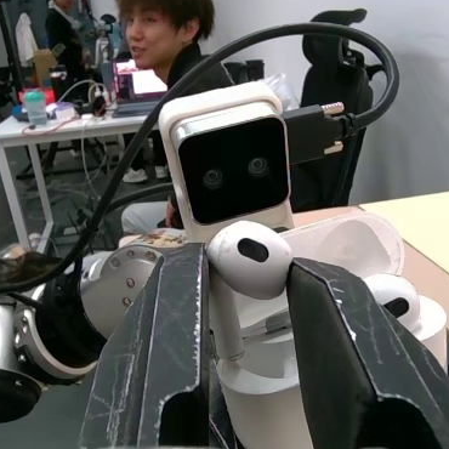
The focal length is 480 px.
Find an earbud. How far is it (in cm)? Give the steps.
Pixel: (249, 255)
Opposite edges: (223, 229), (283, 289)
Size in the image = sqrt((283 - 223)^2 + (289 - 229)^2) = 85 px
Actual size ≈ 1.8 cm
Distance from the camera = focal length * actual size / size in the image = 480 * 1.8 / 85 = 10.2 cm
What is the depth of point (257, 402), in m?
0.122
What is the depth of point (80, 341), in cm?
30.1
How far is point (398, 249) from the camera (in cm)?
15.9
